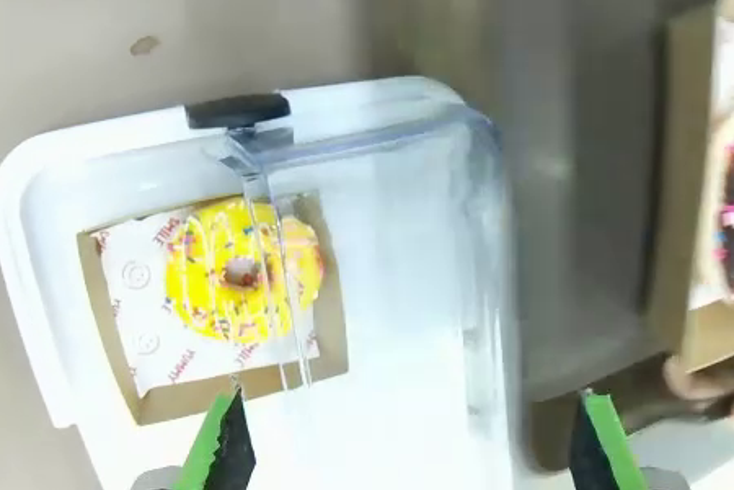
Of the two upright gridlines in a rule-of-thirds overlay, which one, right or left, is closer to the yellow donut at (222,289)? left
Would shoving the cardboard box at (181,399) leftward bring it closer to the middle of the picture? no
